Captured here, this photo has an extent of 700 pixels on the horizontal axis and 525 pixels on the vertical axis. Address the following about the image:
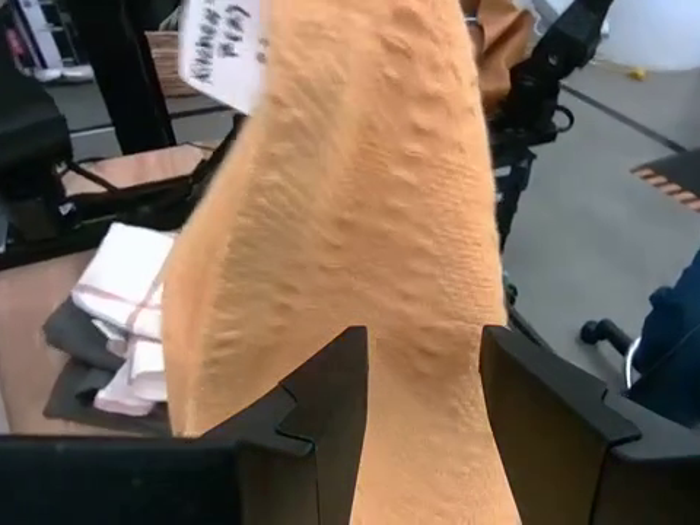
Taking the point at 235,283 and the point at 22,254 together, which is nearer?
the point at 235,283

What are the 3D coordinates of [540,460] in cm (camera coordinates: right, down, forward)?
(3.0, 3.1, 7.2)

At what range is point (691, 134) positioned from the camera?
2.078 metres

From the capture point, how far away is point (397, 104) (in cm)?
9.8

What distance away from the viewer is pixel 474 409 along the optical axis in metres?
0.117

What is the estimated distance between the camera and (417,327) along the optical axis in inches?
4.43

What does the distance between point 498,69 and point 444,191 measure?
39.97 inches

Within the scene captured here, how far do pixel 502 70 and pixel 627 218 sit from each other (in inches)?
39.83

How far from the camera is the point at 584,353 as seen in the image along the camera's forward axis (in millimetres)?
1245

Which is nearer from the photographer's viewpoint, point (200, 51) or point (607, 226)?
point (200, 51)

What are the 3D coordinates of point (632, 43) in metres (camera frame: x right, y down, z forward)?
(1.528, -1.188, 2.480)

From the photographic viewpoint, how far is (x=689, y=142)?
2.032m

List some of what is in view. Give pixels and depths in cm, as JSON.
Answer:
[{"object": "towel", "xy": [350, 219], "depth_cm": 10.7}]

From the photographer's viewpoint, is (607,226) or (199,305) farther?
(607,226)

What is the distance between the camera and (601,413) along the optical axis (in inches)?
2.45

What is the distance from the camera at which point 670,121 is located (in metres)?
2.174

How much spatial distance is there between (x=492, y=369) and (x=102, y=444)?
2.96 inches
